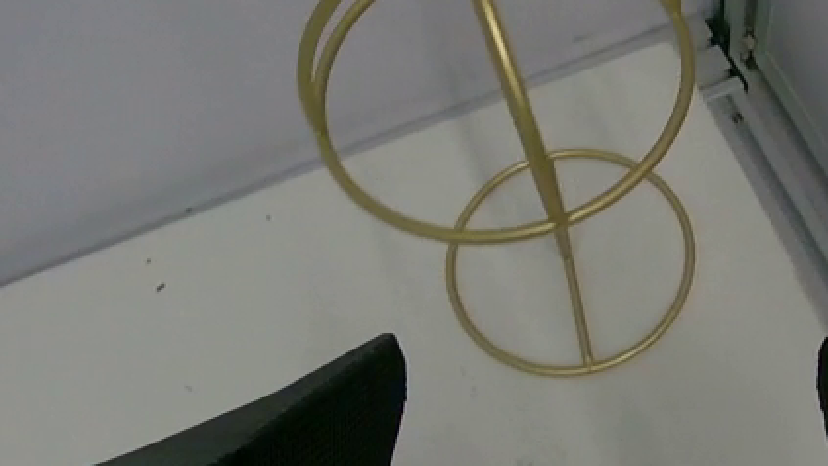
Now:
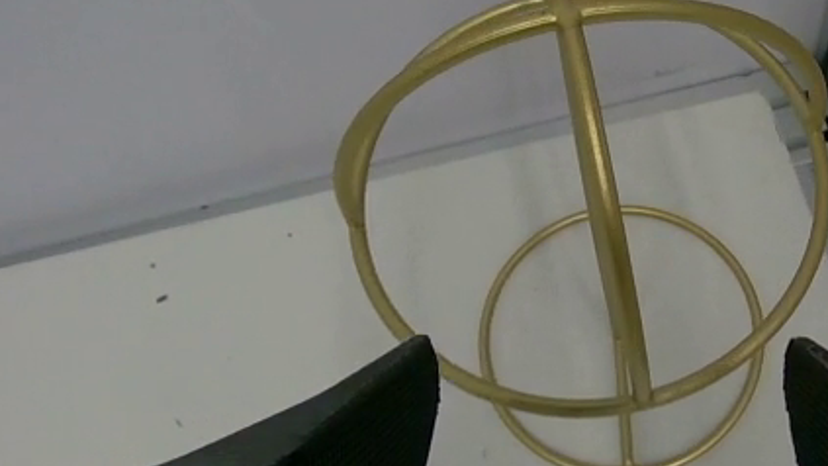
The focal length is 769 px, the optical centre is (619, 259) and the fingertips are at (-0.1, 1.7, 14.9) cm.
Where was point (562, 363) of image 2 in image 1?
[521, 290]
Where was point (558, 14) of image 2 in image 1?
out of view
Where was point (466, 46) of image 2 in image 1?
out of view
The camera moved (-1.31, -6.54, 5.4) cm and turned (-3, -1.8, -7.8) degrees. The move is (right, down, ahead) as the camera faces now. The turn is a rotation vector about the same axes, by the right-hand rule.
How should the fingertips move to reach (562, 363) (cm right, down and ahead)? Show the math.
Same point in image 1: (521, 290)
Lens distortion: small
With the camera's turn undone = (521, 290) rotated by (3, 1.8, 7.8) degrees = (545, 238)
Shift in y = 238 - 363 = -125 px
Pixels from centre = 238 - 259 = -21 px
Depth = (focal length · move down - pixels from centre · move ahead) / shift = (769 · (-6.54) - (-21) · 5.4) / (-125) = (-5029.26 - (-113.4)) / (-125) = -4915.86 / (-125) = 39.3 cm
Right of the camera = (x - centre x) · depth / focal length = (562 - 619) · 39.3 / 769 = -2.9 cm
Down from the camera = (y - centre y) · depth / focal length = (363 - 259) · 39.3 / 769 = 5.3 cm
From the fingertips = (right, down, depth) - fingertips = (-2.9, 5.3, 39.3) - (-0.1, 1.7, 14.9) = (-2.8, 3.6, 24.4) cm
Between the fingers? no
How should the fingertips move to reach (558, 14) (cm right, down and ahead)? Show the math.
Same point in image 1: out of view, so can't triangulate
Depth ≈ 16.2 cm
Right of the camera = (x - centre x) · depth / focal length = (558 - 619) · 16.2 / 769 = -1.3 cm
Down from the camera = (y - centre y) · depth / focal length = (14 - 259) · 16.2 / 769 = -5.2 cm
From the fingertips = (right, down, depth) - fingertips = (-1.3, -5.2, 16.2) - (-0.1, 1.7, 14.9) = (-1.2, -6.9, 1.3) cm
Between the fingers? no
